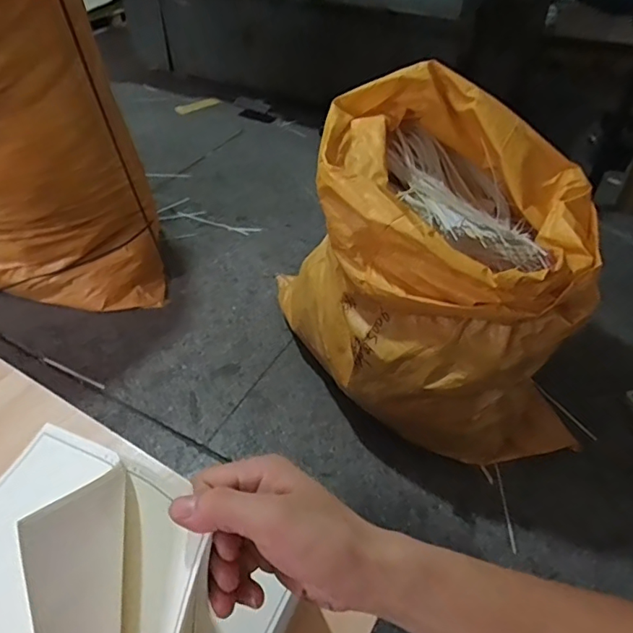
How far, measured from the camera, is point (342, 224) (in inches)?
44.28

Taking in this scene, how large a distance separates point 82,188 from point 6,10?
0.479 m

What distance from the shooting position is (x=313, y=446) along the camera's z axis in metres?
1.371

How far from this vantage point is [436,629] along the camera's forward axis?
11.45 inches

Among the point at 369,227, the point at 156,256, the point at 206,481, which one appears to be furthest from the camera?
the point at 156,256

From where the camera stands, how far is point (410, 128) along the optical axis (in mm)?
1462

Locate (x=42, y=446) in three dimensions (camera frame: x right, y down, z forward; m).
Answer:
(-0.235, 0.112, 0.435)

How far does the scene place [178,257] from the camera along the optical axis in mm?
1937

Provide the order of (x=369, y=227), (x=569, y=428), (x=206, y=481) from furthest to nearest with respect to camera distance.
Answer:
(x=569, y=428) → (x=369, y=227) → (x=206, y=481)

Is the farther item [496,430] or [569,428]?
[569,428]

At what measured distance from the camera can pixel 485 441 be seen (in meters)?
1.343

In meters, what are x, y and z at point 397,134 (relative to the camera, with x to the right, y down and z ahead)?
(0.229, -0.517, 1.440)

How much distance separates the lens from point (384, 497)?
126.6cm

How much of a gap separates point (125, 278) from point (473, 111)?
3.945 ft

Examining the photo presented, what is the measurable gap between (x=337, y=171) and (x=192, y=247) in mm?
1041

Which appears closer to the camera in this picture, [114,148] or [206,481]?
[206,481]

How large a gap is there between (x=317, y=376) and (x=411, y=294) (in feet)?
1.645

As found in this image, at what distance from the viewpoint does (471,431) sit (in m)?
1.291

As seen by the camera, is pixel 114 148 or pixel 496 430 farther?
pixel 114 148

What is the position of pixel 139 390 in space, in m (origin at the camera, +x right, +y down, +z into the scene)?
(-0.515, 0.215, 1.471)

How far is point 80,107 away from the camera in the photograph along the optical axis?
1.441 metres

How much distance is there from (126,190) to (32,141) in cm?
28.2

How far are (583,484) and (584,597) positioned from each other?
1231 mm
